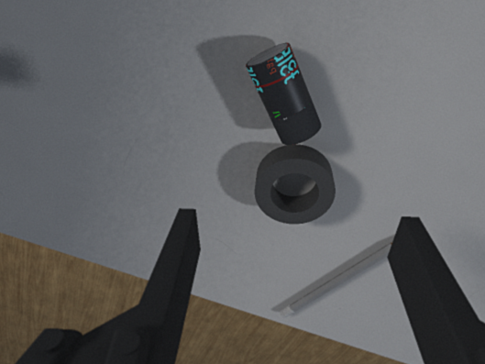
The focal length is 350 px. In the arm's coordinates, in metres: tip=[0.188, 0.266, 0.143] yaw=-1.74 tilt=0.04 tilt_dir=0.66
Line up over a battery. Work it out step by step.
Battery: at (284, 94)
Where the gripper would land: (291, 107)
Gap right in the image ≈ -0.004 m
Gap up in the image ≈ 0.007 m
Image right, in the arm's axes = (cos(yaw), sin(yaw)) = (cos(-1.74), sin(-1.74)) = (-0.168, -0.986)
Image up, in the arm's axes = (-sin(yaw), cos(yaw)) = (0.986, -0.168)
Move = gap right · image right + gap up · image up = -0.004 · (-0.168, -0.986) + 0.007 · (0.986, -0.168) = (0.008, 0.003) m
Target = tip + move = (0.188, 0.266) + (0.008, 0.003) = (0.196, 0.269) m
Distance to move = √(0.008² + 0.003²) = 0.009 m
Lined up before moving (within 0.02 m)? 0.009 < 0.02, so yes
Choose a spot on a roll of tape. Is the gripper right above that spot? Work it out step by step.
Roll of tape: at (300, 203)
Where the gripper would land: (291, 107)
Gap right in the image ≈ 0.011 m
Gap up in the image ≈ -0.077 m
Image right, in the arm's axes = (cos(yaw), sin(yaw)) = (cos(-1.74), sin(-1.74)) = (-0.168, -0.986)
Image up, in the arm's axes = (-sin(yaw), cos(yaw)) = (0.986, -0.168)
Move = gap right · image right + gap up · image up = 0.011 · (-0.168, -0.986) + (-0.077) · (0.986, -0.168) = (-0.078, 0.002) m
Target = tip + move = (0.188, 0.266) + (-0.078, 0.002) = (0.110, 0.268) m
Distance to move = √((-0.078)² + 0.002²) = 0.078 m
Lined up (within 0.02 m)? 0.078 ≥ 0.02, so no
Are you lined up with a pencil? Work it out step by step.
Pencil: at (338, 280)
Where the gripper would land: (291, 107)
Gap right in the image ≈ 0.049 m
Gap up in the image ≈ -0.159 m
Image right, in the arm's axes = (cos(yaw), sin(yaw)) = (cos(-1.74), sin(-1.74)) = (-0.168, -0.986)
Image up, in the arm's axes = (-sin(yaw), cos(yaw)) = (0.986, -0.168)
Move = gap right · image right + gap up · image up = 0.049 · (-0.168, -0.986) + (-0.159) · (0.986, -0.168) = (-0.165, -0.022) m
Target = tip + move = (0.188, 0.266) + (-0.165, -0.022) = (0.023, 0.244) m
Distance to move = √((-0.165)² + (-0.022)²) = 0.166 m
Lined up (within 0.02 m)? 0.166 ≥ 0.02, so no
